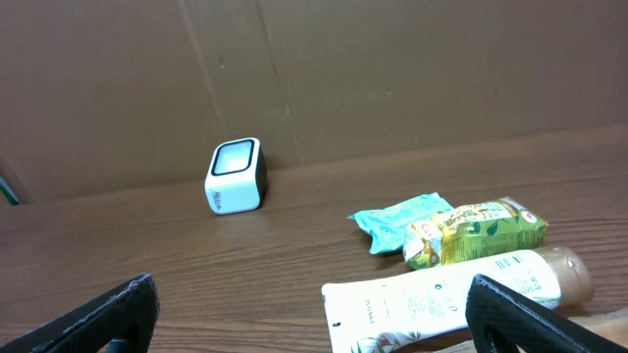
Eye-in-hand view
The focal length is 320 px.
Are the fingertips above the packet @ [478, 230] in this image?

no

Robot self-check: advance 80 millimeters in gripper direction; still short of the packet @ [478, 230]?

yes

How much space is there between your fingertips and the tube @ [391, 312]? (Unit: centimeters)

around 19.6 centimeters

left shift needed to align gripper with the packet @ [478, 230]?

no

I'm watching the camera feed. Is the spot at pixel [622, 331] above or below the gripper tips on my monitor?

below

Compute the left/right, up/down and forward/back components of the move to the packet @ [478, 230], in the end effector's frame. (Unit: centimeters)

right 15.8 centimeters, down 10.3 centimeters and forward 18.2 centimeters

